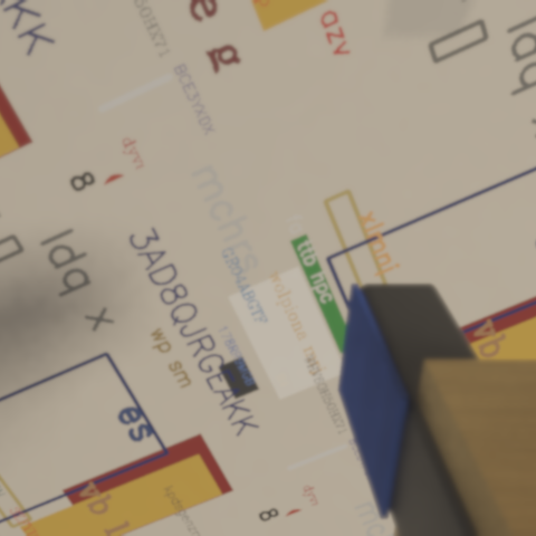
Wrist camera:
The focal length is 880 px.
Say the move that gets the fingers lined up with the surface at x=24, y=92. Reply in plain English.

Needs 2 centimetres left and 3 centimetres up to point at the surface at x=24, y=92.

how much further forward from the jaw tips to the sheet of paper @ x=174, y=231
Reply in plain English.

Close to 4 centimetres.

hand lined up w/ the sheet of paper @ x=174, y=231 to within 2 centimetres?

Yes

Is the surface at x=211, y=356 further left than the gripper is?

No

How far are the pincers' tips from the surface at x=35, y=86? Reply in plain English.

6 centimetres away.

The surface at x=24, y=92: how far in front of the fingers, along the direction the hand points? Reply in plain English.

4 centimetres forward.

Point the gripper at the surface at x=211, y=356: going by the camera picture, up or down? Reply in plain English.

In the picture, down.

